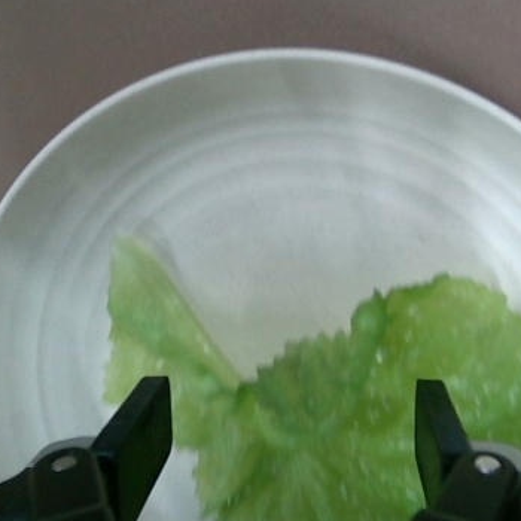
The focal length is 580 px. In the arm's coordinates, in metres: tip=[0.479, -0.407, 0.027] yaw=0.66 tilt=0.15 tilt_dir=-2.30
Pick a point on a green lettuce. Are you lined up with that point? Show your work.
Green lettuce: pixel (353, 424)
Where the gripper would land: (301, 401)
Error right in the picture ≈ 0.016 m
Error up in the picture ≈ -0.006 m
Picture right, in the arm's axes = (cos(yaw), sin(yaw)) = (cos(0.66), sin(0.66)) = (0.790, 0.613)
Picture up, in the arm's axes = (-sin(yaw), cos(yaw)) = (-0.613, 0.790)
Move = error right · picture right + error up · picture up = 0.016 · (0.790, 0.613) + (-0.006) · (-0.613, 0.790) = (0.016, 0.005) m
Goal = tip + move = (0.479, -0.407) + (0.016, 0.005) = (0.495, -0.402) m
Distance to move = √(0.016² + 0.005²) = 0.017 m
Lined up (within 0.02 m)? 0.017 < 0.02, so yes
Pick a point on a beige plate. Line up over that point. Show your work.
Beige plate: pixel (295, 140)
Where the gripper would land: (301, 401)
Error right in the picture ≈ 0.000 m
Error up in the picture ≈ 0.080 m
Picture right, in the arm's axes = (cos(yaw), sin(yaw)) = (cos(0.66), sin(0.66)) = (0.790, 0.613)
Picture up, in the arm's axes = (-sin(yaw), cos(yaw)) = (-0.613, 0.790)
Move = error right · picture right + error up · picture up = 0.000 · (0.790, 0.613) + 0.080 · (-0.613, 0.790) = (-0.049, 0.063) m
Goal = tip + move = (0.479, -0.407) + (-0.049, 0.063) = (0.430, -0.344) m
Distance to move = √((-0.049)² + 0.063²) = 0.080 m
Already lined up (within 0.02 m)? 0.080 ≥ 0.02, so no
